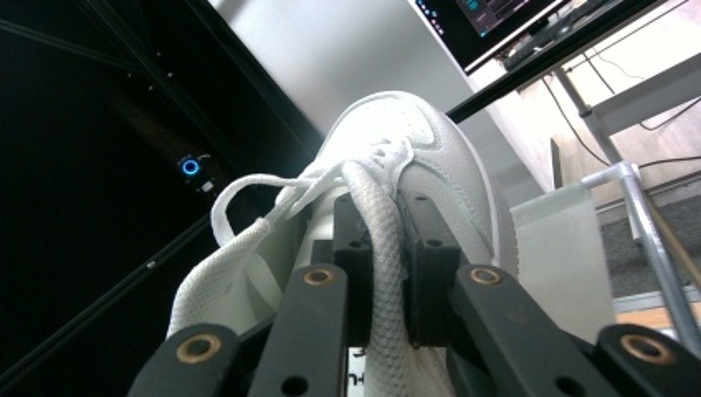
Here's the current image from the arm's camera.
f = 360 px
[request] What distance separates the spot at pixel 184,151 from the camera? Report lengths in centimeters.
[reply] It's roughly 148.3 centimeters from the lens.
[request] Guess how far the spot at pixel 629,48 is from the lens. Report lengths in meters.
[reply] The depth is 1.600 meters.
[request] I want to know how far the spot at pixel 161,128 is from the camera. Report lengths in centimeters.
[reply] 145.9 centimeters, roughly.
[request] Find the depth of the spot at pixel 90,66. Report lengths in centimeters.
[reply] 135.9 centimeters from the camera.
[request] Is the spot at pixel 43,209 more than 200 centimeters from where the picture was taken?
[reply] no
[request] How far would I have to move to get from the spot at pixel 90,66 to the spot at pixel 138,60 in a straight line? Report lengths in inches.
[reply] Somewhere around 6.7 inches.
